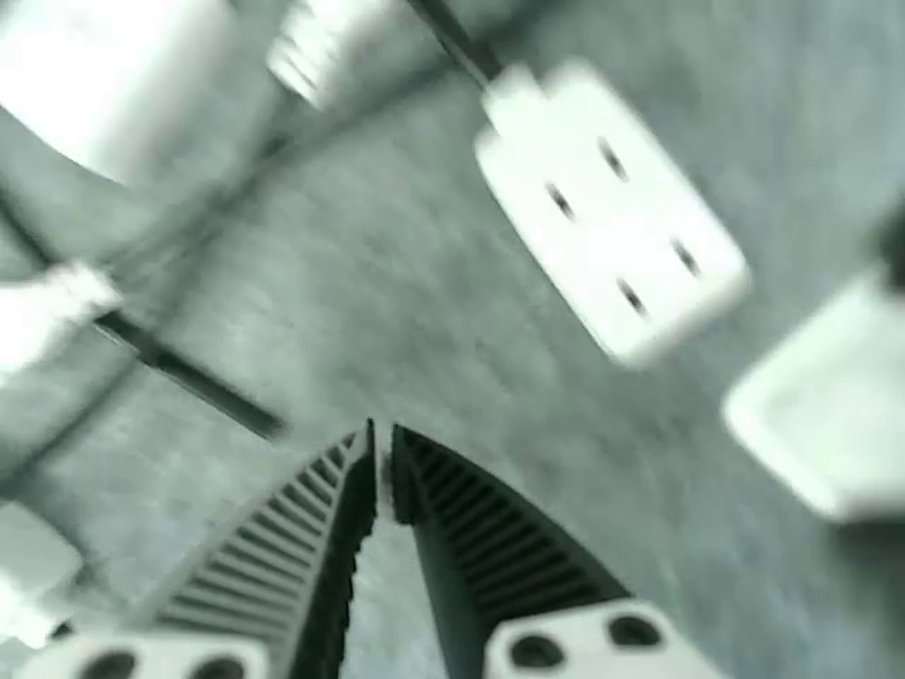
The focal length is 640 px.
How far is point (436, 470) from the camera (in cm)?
11.4
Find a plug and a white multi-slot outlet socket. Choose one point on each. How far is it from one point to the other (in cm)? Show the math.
Plug: at (323, 47), depth ≈ 13.5 cm
White multi-slot outlet socket: at (608, 212), depth ≈ 11.8 cm
Offset in the image plane ≈ 6.7 cm
Depth offset = 13.5 - 11.8 = 1.7 cm
Straight-line distance = √(offset in the image plane² + depth offset²) = √(6.7² + 1.7²) = 6.9 cm
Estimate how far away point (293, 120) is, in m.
0.148
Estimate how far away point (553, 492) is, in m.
0.143
